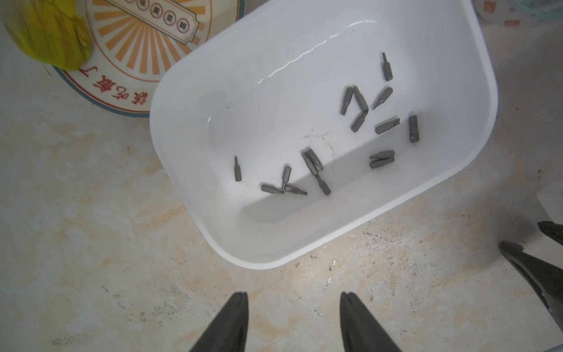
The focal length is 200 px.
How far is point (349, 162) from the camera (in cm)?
20.7
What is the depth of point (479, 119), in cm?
14.0
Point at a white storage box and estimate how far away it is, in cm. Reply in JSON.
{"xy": [259, 106], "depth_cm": 20.1}
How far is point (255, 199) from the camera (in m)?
0.215
